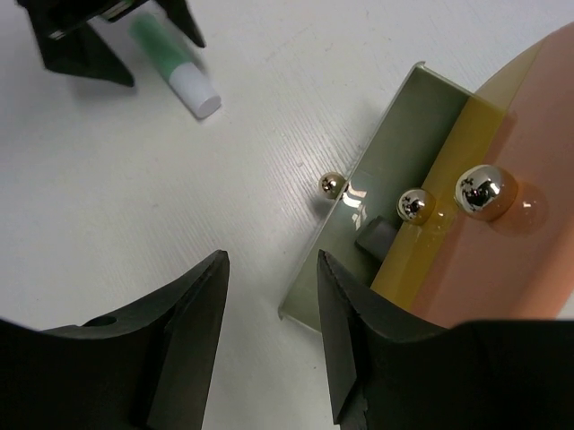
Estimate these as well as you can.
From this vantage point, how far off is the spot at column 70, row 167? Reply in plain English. The spot at column 70, row 167 is at a depth of 359 millimetres.
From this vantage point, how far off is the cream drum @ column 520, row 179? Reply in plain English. The cream drum @ column 520, row 179 is at a depth of 137 millimetres.
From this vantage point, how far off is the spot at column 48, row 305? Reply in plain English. The spot at column 48, row 305 is at a depth of 349 millimetres.
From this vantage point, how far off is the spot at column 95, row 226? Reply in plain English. The spot at column 95, row 226 is at a depth of 354 millimetres.
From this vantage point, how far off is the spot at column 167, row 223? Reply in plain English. The spot at column 167, row 223 is at a depth of 353 millimetres.
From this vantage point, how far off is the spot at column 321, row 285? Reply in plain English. The spot at column 321, row 285 is at a depth of 136 millimetres.
